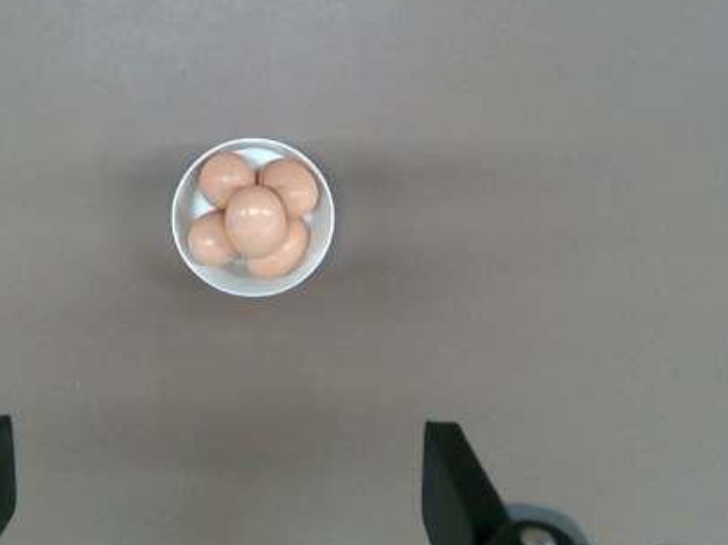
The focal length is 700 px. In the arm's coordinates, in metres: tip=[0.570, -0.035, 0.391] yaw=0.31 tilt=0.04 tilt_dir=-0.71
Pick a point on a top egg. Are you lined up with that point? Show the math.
Top egg: pixel (256, 220)
Going straight down, the gripper lands at: (240, 197)
Offset right in the image ~ 0.011 m
Offset up in the image ~ -0.015 m
Image right, in the arm's axes = (cos(yaw), sin(yaw)) = (cos(0.31), sin(0.31)) = (0.952, 0.305)
Image up, in the arm's axes = (-sin(yaw), cos(yaw)) = (-0.305, 0.952)
Move = offset right * image right + offset up * image up = 0.011 * (0.952, 0.305) + (-0.015) * (-0.305, 0.952) = (0.015, -0.011) m
Goal = tip + move = (0.570, -0.035) + (0.015, -0.011) = (0.585, -0.046) m
Length of the move = sqrt(0.015**2 + (-0.011)**2) = 0.019 m
Lined up (within 0.02 m)? 0.019 < 0.02, so yes
